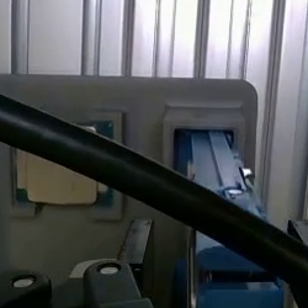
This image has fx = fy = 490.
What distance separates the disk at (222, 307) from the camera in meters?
0.110 meters.
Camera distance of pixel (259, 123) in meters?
0.264 meters.
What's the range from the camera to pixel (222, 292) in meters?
0.109 meters.
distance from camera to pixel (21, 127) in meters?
0.069 meters.
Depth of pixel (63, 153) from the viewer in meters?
0.071 meters.
